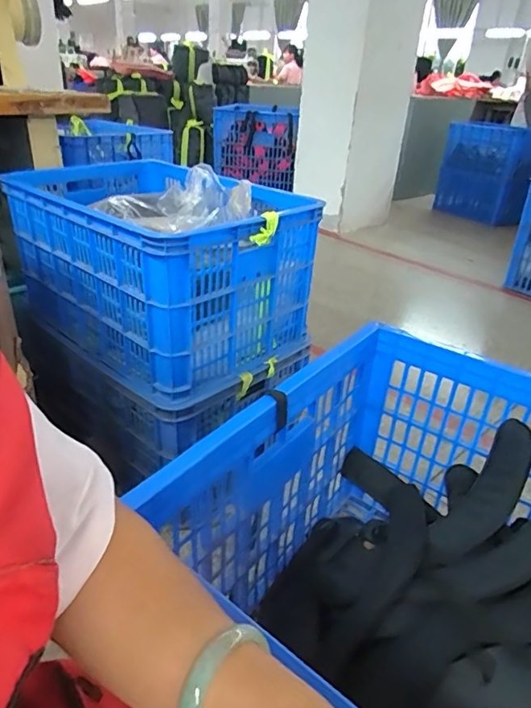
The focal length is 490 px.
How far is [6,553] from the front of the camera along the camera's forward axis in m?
0.189

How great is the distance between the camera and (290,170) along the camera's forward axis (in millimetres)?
2753

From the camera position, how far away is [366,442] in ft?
3.244

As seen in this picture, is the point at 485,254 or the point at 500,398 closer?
the point at 500,398

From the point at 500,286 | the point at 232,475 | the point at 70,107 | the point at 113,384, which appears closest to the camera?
the point at 232,475

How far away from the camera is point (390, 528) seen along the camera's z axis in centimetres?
91.4

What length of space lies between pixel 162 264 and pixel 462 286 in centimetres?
168.3

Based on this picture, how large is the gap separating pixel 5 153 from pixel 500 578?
4.631 feet

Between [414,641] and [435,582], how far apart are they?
3.59 inches

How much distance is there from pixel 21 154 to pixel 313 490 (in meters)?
1.042

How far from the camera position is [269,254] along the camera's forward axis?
882mm

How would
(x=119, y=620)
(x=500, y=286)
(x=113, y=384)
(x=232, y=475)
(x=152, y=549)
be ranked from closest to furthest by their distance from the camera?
(x=119, y=620) < (x=152, y=549) < (x=232, y=475) < (x=113, y=384) < (x=500, y=286)

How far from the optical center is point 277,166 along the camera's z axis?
2.784 meters

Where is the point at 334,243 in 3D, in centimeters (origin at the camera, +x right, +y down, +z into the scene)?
(35.6, -57.4, 251.3)

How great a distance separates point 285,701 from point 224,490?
413 millimetres

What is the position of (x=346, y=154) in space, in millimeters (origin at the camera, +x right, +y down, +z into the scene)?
(420, -1036, 2507)

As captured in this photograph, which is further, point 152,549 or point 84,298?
point 84,298

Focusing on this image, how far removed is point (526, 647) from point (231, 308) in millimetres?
661

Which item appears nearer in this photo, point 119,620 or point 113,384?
point 119,620

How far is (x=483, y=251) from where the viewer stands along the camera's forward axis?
2.426 m

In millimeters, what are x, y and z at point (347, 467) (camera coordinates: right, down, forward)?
(170, 234, 1016)

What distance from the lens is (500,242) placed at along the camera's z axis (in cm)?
242.0

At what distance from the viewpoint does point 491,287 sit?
2151 mm
